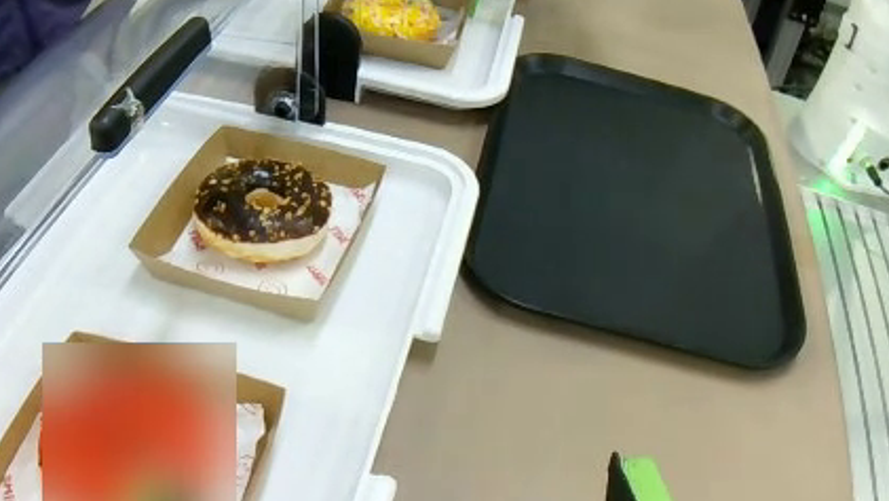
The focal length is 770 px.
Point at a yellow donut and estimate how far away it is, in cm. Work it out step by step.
Location: (389, 11)
Opposite edges: (343, 6), (439, 18)
Apparent size = √((439 − 343)² + (18 − 6)²) = 97 px
Real size ≈ 9.4 cm
Distance from the camera = focal length × real size ÷ apparent size = 770 × 9.4 ÷ 97 = 74.6 cm
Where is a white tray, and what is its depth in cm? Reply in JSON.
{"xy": [336, 364], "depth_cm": 45.5}
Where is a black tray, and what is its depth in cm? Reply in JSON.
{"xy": [628, 216], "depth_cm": 57.3}
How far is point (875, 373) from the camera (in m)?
0.669
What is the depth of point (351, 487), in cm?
39.6
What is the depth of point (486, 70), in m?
0.697
